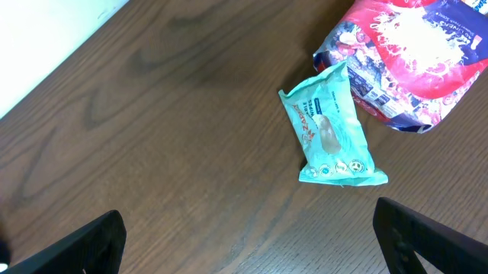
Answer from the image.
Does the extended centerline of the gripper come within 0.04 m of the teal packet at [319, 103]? No.
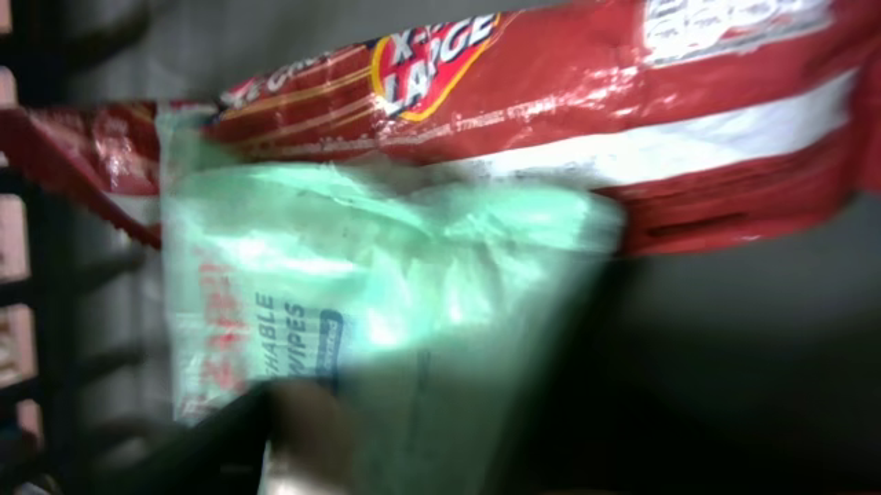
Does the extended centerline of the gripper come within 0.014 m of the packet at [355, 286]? No.
